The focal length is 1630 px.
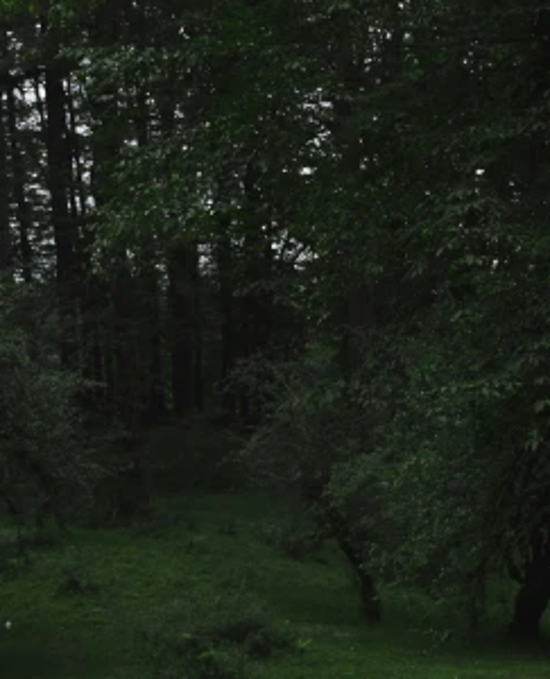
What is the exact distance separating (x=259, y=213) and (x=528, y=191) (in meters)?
2.56

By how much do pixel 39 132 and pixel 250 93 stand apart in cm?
3178

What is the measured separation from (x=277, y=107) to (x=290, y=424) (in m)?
15.2

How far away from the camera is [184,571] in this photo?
32.4 meters

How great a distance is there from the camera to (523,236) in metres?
13.4

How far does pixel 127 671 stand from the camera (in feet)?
85.6

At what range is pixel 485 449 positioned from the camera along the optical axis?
16.3m

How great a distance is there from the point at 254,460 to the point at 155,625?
17.8 feet

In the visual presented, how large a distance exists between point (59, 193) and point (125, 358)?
7112mm

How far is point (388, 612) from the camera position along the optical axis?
31460 millimetres

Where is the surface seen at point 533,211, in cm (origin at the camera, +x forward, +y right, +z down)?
(1453, 230, -114)

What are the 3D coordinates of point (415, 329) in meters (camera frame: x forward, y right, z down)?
(22.03, 1.89, -0.14)

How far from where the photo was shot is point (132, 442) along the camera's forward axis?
1483 inches

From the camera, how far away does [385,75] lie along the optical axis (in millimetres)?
16844

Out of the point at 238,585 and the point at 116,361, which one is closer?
the point at 238,585

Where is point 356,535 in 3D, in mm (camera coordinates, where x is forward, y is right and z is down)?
(29119, 1455, 3514)

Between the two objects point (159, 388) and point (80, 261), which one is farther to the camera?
point (159, 388)

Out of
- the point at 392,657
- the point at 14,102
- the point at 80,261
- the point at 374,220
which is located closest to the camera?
the point at 374,220

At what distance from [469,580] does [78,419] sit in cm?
981

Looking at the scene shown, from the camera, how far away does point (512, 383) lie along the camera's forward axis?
13592mm

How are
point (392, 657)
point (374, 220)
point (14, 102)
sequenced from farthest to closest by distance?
point (14, 102)
point (392, 657)
point (374, 220)

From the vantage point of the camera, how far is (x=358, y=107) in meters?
15.8

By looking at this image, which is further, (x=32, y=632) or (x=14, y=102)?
(x=14, y=102)
